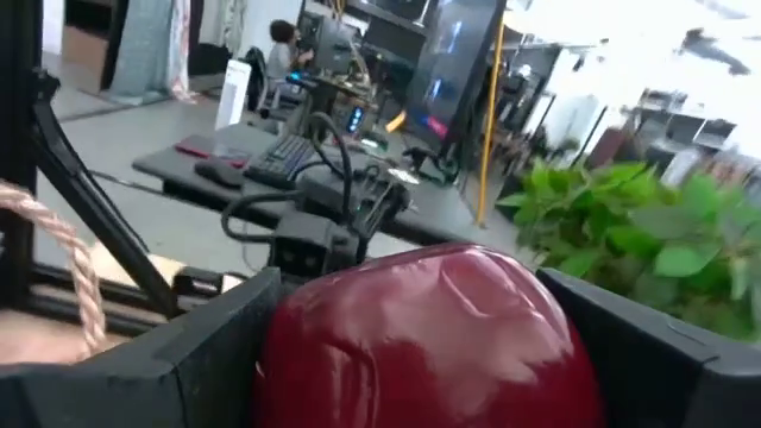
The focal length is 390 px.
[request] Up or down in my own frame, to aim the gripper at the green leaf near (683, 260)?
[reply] down
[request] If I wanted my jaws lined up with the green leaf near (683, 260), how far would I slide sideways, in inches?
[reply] right by 8.4 in
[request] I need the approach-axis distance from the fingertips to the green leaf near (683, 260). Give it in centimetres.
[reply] 15.5 cm
